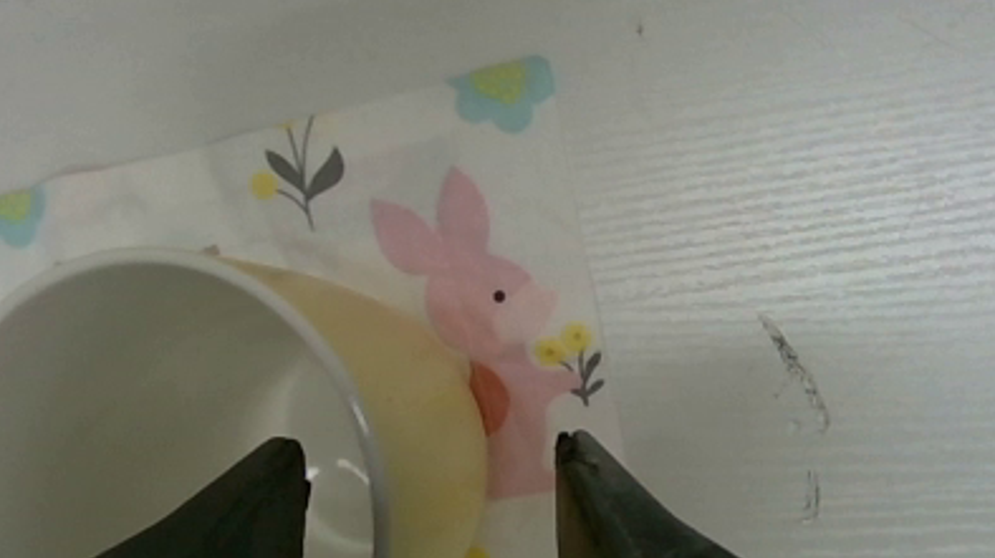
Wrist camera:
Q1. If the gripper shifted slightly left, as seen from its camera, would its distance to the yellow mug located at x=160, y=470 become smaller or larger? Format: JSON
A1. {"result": "smaller"}

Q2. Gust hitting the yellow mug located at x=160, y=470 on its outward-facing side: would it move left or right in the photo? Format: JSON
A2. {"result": "right"}

